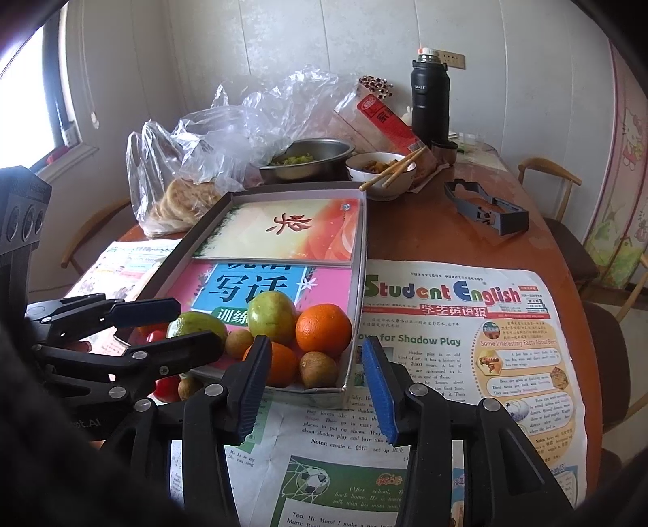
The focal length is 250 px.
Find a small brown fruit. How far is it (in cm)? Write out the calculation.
Position in the image: (318, 370)
Edge pixels: (299, 370), (337, 368)
Size in the image = √((337 - 299)² + (370 - 368)²) = 38 px
Real size ≈ 2.4 cm
Depth = focal length · real size / size in the image = 250 · 2.4 / 38 = 15.8 cm
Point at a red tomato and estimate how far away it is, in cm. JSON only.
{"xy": [165, 392], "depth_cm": 15.9}
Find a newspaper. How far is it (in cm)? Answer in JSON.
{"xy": [476, 333], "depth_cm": 18.8}
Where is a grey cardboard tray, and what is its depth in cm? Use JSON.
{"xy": [325, 397], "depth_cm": 13.9}
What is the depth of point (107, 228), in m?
0.785
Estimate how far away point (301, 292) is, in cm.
23.8
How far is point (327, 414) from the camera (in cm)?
16.0
